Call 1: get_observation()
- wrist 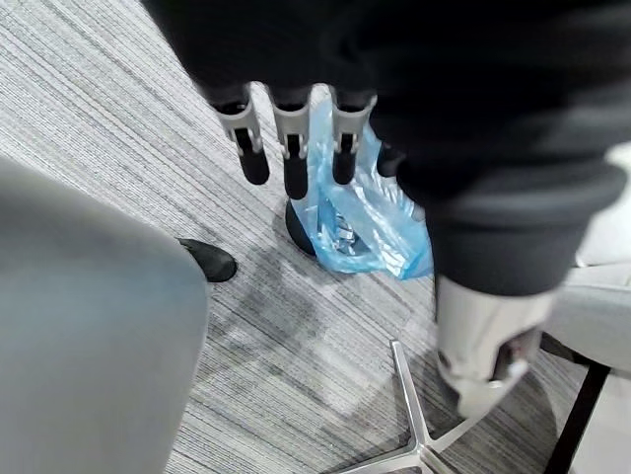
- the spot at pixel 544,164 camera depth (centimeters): 4
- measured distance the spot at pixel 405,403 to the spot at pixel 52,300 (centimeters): 71
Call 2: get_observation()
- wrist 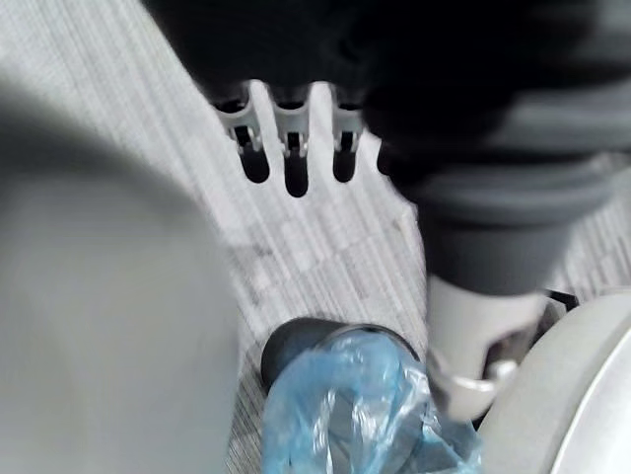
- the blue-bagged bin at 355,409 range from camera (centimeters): 30
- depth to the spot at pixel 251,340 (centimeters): 56
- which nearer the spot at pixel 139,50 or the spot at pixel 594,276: spot at pixel 139,50
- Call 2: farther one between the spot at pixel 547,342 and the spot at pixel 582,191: spot at pixel 547,342
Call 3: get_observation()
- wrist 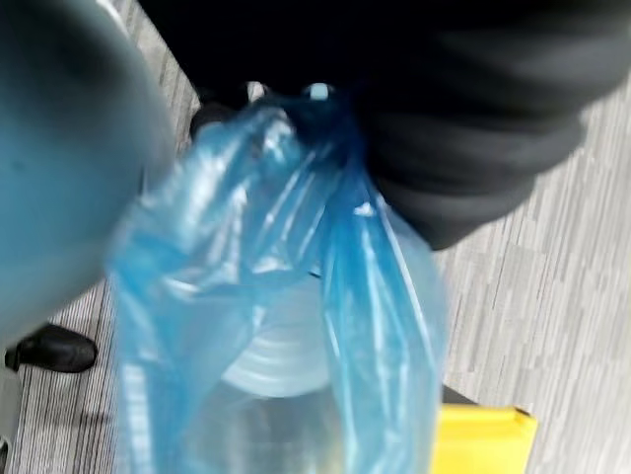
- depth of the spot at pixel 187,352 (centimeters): 7
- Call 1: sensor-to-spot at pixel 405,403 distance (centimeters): 67
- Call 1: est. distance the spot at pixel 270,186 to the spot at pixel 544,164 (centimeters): 58
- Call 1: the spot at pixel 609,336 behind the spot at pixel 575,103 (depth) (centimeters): 45
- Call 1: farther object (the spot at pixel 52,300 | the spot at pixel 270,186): spot at pixel 270,186
